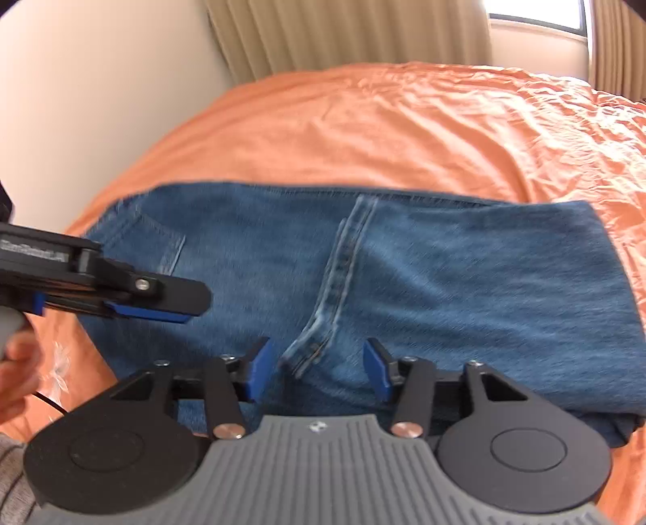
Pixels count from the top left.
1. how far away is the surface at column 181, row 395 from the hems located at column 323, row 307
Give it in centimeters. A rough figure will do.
15 cm
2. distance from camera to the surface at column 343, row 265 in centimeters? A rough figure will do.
25 cm
